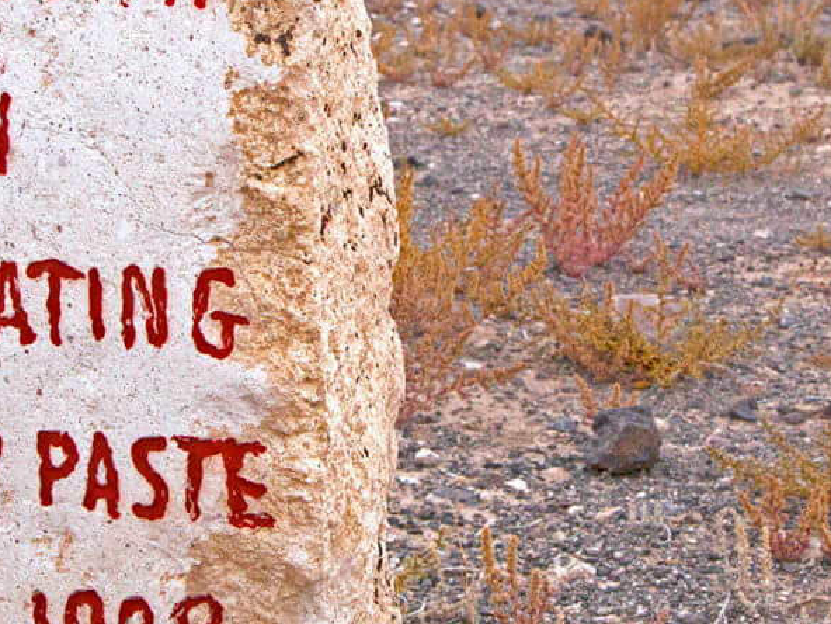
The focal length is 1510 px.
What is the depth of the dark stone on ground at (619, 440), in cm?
357.6
